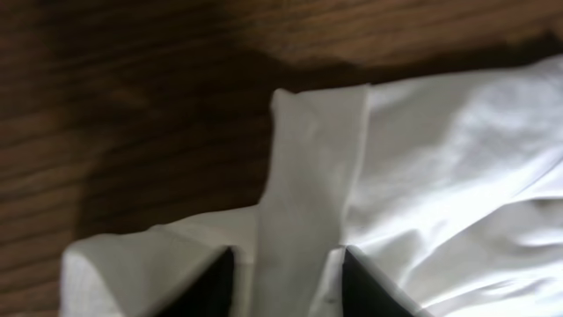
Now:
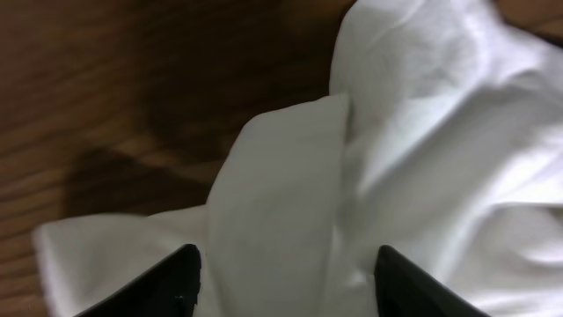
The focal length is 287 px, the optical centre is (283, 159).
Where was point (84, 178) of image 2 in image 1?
[110, 175]
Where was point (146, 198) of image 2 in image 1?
[181, 197]
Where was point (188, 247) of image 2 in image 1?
on the gripper
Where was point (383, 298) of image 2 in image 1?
on the gripper
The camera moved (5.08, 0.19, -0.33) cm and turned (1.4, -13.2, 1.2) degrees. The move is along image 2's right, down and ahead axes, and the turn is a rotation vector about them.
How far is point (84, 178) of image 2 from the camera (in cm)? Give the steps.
In image 1: (110, 175)
Lens distortion: small
Without the rotation = (110, 175) rotated by (-1.4, 13.2, -1.2) degrees = (191, 183)
Shift in x = 191 - 84 = 107 px
Pixels from centre = 191 - 283 = -92 px
Depth = (focal length * move right - pixels from centre * move ahead) / shift = (287 * 5.08 - (-92) * (-0.33)) / 107 = (1457.96 - 30.36) / 107 = 1427.6 / 107 = 13.3 cm
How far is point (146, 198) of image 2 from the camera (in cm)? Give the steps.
In image 1: (181, 197)
Lens distortion: small
Without the rotation = (181, 197) rotated by (-1.4, 13.2, -1.2) degrees = (252, 203)
Shift in x = 252 - 146 = 106 px
Pixels from centre = 252 - 283 = -31 px
Depth = (focal length * move right - pixels from centre * move ahead) / shift = (287 * 5.08 - (-31) * (-0.33)) / 106 = (1457.96 - 10.23) / 106 = 1447.73 / 106 = 13.7 cm
